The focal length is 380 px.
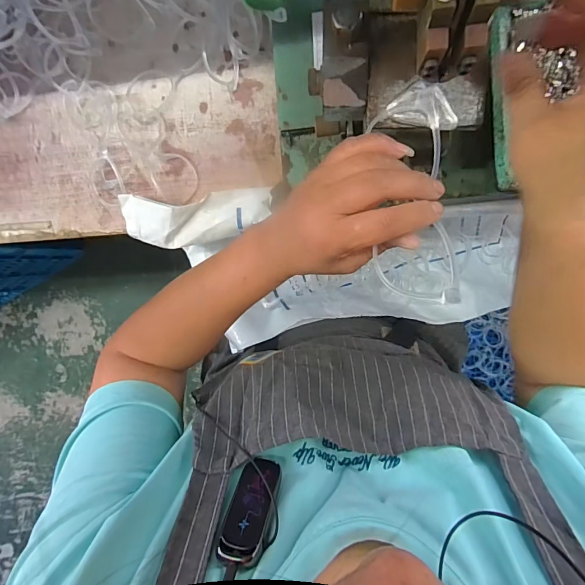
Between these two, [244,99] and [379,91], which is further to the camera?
[244,99]

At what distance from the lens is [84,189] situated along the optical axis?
499 mm

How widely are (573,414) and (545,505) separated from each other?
0.10 metres

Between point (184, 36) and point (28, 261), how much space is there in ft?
3.31

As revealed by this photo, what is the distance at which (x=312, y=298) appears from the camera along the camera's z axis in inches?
21.93

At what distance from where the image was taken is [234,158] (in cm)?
47.0

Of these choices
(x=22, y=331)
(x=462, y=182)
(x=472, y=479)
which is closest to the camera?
(x=472, y=479)

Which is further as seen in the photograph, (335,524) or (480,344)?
(480,344)

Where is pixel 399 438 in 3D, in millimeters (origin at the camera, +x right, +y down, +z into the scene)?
(76, 104, 273)

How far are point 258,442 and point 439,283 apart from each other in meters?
0.44

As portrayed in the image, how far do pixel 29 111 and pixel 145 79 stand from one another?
16.8 cm

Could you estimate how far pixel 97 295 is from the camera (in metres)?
1.32

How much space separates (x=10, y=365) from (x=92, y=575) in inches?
60.51

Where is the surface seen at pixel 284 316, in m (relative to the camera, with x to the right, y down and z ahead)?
(-0.011, 0.034, 0.539)

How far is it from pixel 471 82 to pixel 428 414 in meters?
0.23

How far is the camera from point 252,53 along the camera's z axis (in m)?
0.45

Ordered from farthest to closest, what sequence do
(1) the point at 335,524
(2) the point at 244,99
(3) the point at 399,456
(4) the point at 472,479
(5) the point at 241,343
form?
1. (5) the point at 241,343
2. (2) the point at 244,99
3. (3) the point at 399,456
4. (4) the point at 472,479
5. (1) the point at 335,524

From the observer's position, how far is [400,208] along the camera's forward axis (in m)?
0.23

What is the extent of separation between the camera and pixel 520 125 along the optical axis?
0.24 m

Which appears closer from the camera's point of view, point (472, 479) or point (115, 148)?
point (472, 479)

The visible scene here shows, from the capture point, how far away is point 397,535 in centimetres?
21.1

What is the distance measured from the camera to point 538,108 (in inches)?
9.08

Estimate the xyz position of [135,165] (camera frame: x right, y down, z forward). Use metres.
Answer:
(-0.198, -0.160, 0.484)
